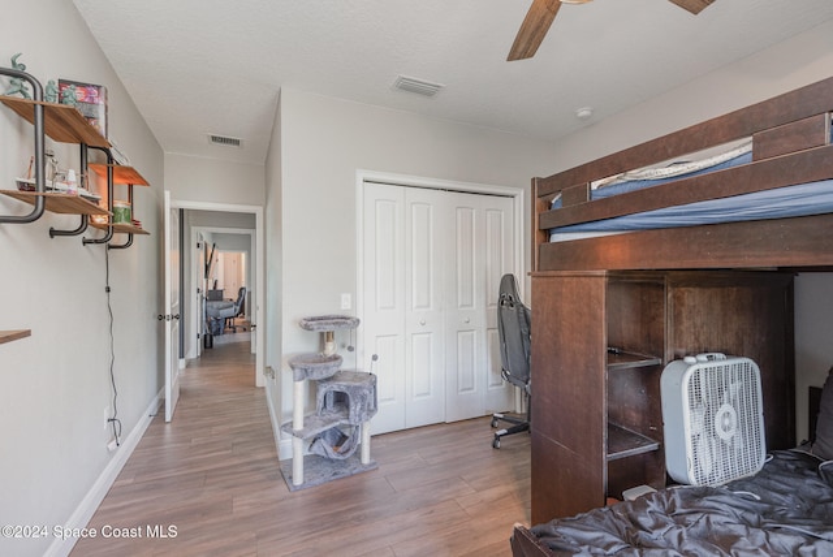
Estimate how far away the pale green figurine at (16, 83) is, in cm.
130.5
